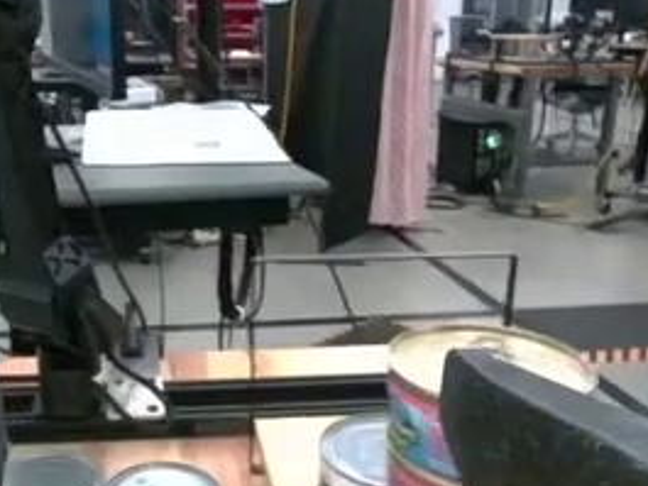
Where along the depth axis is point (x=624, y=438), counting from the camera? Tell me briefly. About 0.08 m.
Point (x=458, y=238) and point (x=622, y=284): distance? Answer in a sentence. The distance is about 0.87 m.
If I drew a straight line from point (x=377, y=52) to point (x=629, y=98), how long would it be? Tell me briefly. Close to 2.24 m.
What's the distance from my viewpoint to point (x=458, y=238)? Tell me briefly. Approximately 4.37 m.
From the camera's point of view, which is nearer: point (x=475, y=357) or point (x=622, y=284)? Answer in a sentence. It looks like point (x=475, y=357) is nearer.
